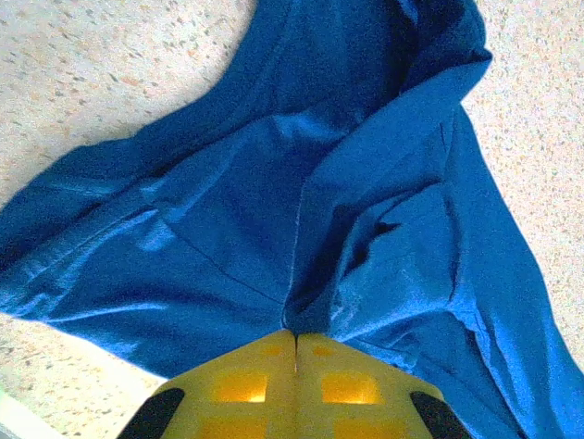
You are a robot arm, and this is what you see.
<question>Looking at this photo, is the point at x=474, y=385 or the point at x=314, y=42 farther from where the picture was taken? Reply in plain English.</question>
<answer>I think the point at x=474, y=385.</answer>
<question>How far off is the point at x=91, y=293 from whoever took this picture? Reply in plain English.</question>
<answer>Around 17 cm.</answer>
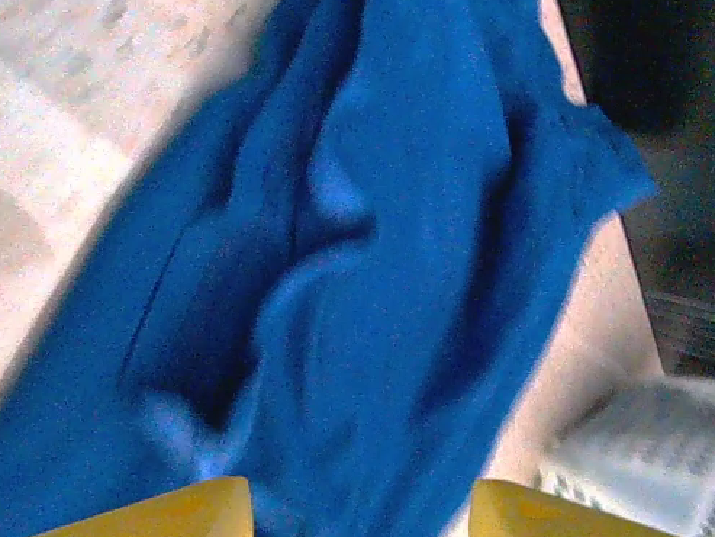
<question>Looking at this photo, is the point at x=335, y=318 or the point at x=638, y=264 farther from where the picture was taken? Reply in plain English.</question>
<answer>I think the point at x=638, y=264.</answer>
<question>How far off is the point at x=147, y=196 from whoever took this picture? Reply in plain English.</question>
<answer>Around 14 cm.</answer>
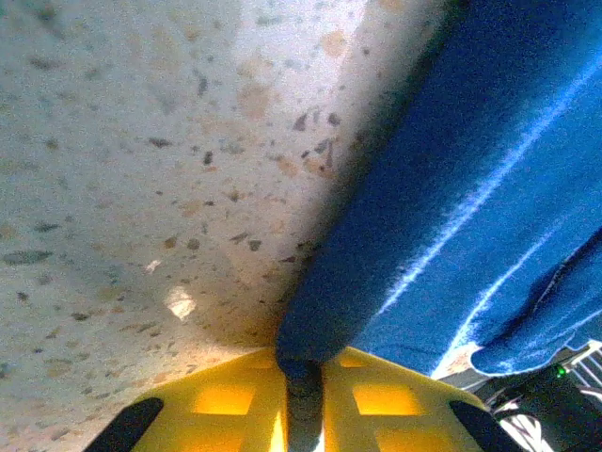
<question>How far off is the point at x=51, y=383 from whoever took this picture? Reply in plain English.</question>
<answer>Around 6 cm.</answer>
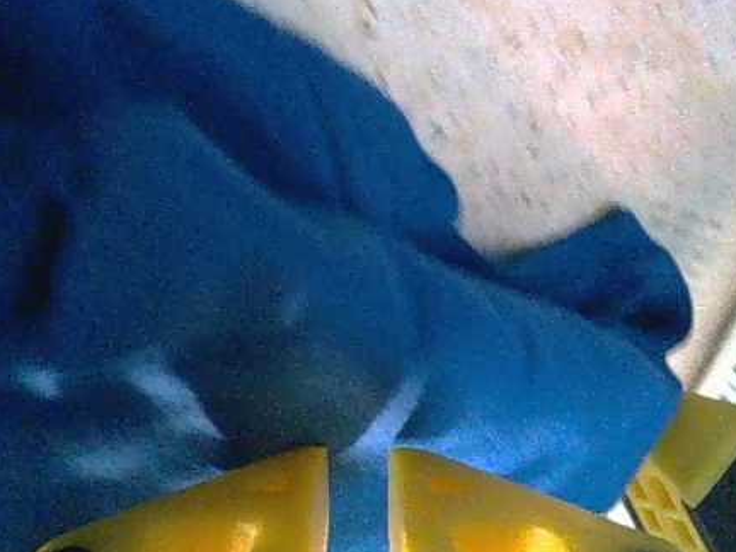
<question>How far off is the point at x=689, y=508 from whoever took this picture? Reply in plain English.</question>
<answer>Around 19 cm.</answer>
